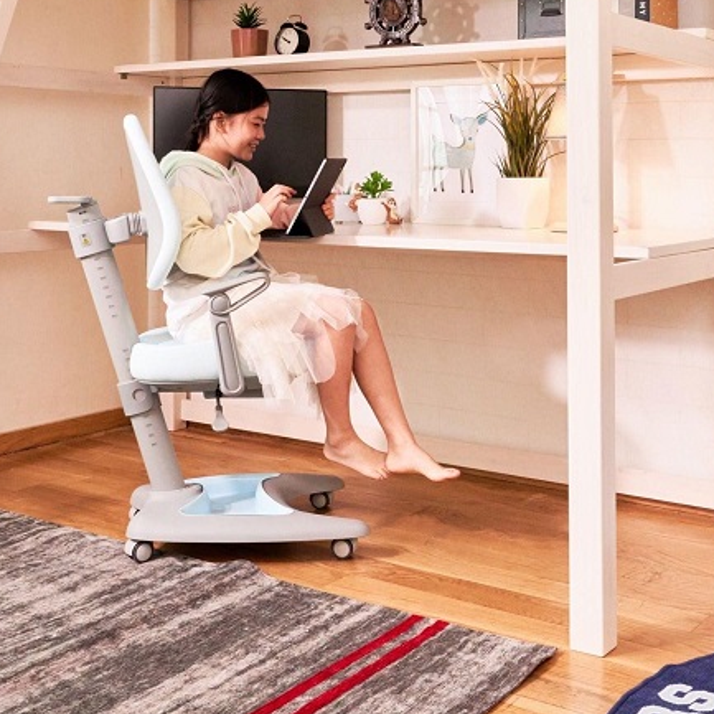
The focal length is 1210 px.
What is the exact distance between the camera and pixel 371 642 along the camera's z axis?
2443 mm

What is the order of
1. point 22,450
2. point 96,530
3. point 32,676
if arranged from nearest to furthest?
1. point 32,676
2. point 96,530
3. point 22,450

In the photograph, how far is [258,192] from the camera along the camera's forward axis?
3.30 metres

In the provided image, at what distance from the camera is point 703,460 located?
10.9ft

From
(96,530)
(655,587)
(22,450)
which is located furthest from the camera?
(22,450)

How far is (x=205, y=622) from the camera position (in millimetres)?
2582

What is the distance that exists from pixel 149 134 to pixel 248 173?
3.65ft

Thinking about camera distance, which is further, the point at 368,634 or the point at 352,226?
the point at 352,226

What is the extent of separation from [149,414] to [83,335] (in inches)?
54.1

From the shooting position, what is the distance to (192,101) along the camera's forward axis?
3660 millimetres

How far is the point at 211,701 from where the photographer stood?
221 cm

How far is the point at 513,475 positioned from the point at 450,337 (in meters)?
0.47

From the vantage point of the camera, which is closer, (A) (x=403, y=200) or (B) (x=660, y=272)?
(B) (x=660, y=272)

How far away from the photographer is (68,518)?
11.0 ft

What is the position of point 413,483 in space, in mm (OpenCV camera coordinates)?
(169, 379, 3644)

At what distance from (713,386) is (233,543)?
53.4 inches

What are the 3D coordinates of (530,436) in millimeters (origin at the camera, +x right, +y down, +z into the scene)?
(523, 237, 3640)

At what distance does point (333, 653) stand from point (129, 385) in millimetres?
966

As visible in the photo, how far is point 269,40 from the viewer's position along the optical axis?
3948 mm

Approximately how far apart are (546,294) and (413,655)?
149cm

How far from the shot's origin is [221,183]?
9.88ft

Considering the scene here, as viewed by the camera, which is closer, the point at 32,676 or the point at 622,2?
the point at 32,676

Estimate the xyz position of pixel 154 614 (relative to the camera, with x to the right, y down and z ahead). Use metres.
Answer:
(-0.43, 0.55, 2.64)
